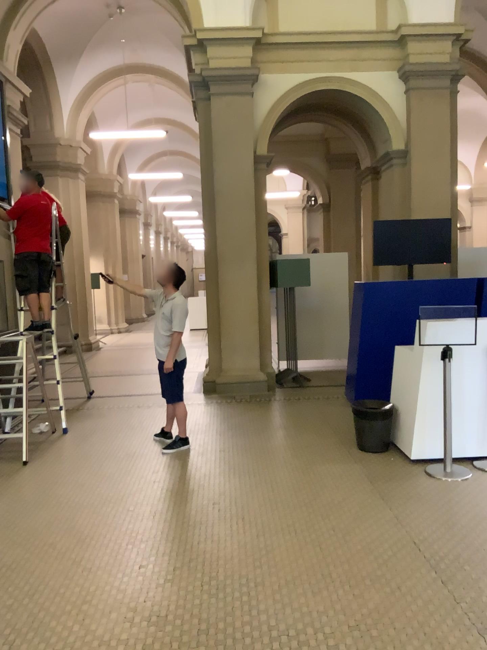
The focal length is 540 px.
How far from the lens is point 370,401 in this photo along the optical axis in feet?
15.9

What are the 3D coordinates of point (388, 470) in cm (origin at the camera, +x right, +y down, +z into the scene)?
(114, 116, 431)

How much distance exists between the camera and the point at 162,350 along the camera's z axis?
16.2 feet

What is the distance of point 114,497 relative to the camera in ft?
12.9

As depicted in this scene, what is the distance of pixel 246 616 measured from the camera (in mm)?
2514

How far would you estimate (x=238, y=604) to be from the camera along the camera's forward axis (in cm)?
261

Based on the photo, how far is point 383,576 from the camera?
2.80 meters

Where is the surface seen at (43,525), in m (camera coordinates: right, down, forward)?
(-1.30, 1.31, 3.52)

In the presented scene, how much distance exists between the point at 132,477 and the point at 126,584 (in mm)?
1527

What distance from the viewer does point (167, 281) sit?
15.9 ft

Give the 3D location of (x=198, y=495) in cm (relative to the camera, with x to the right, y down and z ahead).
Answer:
(-34, 124, 392)

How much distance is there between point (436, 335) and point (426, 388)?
46 centimetres

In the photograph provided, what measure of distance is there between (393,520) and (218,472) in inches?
58.5

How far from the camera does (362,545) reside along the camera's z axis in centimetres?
311

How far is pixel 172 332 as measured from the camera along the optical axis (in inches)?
192

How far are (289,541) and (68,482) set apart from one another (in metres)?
1.94

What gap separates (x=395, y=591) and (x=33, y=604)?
179 cm
